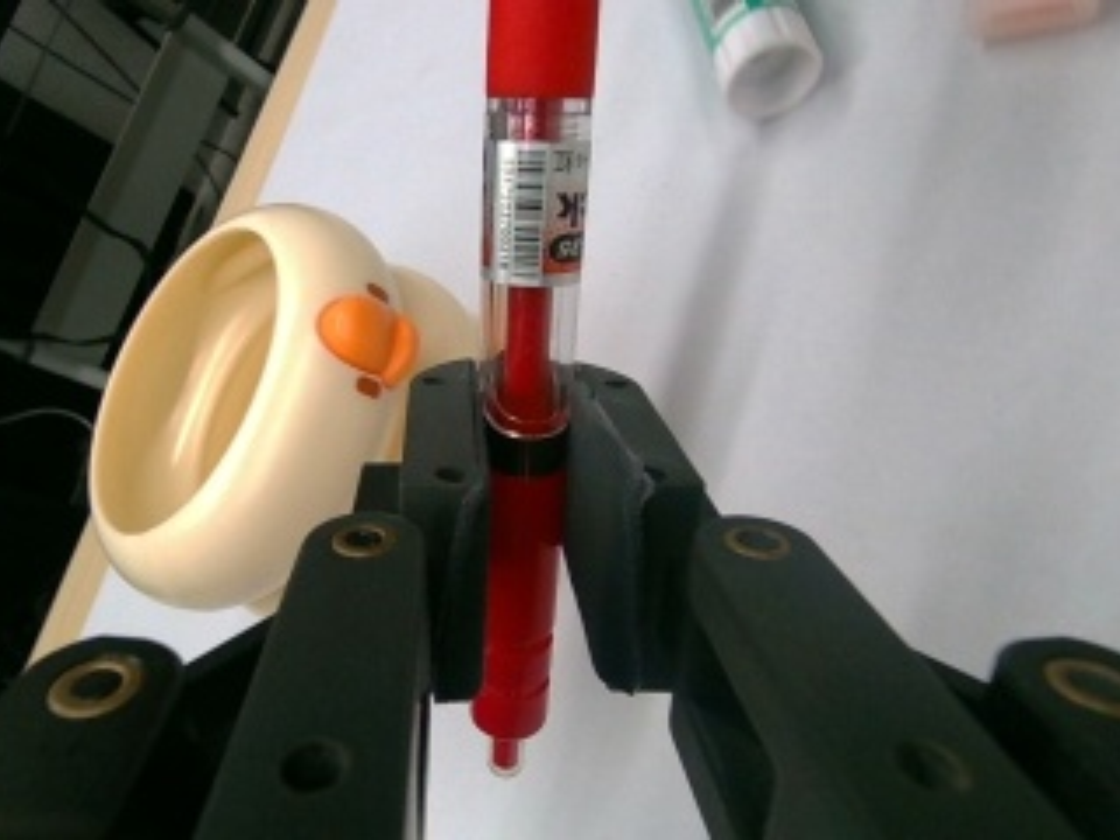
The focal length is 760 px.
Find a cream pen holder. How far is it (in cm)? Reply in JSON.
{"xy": [285, 334], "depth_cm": 15.4}
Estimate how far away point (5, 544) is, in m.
1.528
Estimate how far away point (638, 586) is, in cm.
8.1
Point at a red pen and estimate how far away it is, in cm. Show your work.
Pixel: (526, 481)
Endpoints: (484, 382), (568, 388)
Size in the image = √((568 − 484)² + (388 − 382)²) = 84 px
Actual size ≈ 1.1 cm
Depth = focal length × actual size ÷ size in the image = 760 × 1.1 ÷ 84 = 10.0 cm
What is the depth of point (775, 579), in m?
0.068
